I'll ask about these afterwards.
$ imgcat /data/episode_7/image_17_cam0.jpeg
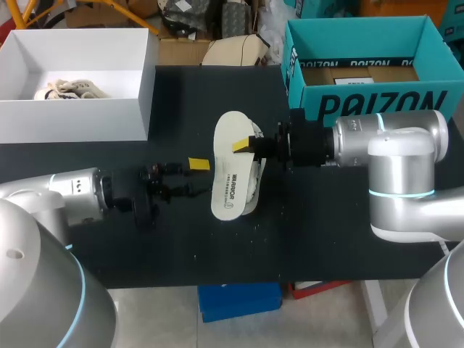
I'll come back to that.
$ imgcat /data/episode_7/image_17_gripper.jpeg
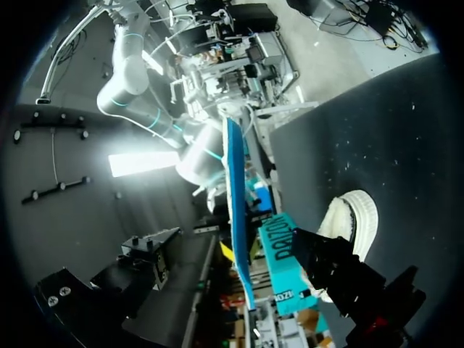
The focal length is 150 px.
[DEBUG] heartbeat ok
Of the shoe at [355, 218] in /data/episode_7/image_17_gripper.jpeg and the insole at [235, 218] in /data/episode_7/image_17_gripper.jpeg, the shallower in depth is the insole.
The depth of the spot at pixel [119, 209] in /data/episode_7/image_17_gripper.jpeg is 2.2 meters.
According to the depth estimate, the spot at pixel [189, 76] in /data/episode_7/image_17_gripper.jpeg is 1.5 meters from the camera.
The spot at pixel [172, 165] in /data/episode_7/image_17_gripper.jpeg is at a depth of 3.3 meters.
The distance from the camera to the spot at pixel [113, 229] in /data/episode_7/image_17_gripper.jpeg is 1.9 meters.
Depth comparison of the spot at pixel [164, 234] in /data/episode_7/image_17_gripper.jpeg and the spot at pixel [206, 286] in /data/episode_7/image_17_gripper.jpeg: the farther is the spot at pixel [206, 286] in /data/episode_7/image_17_gripper.jpeg.
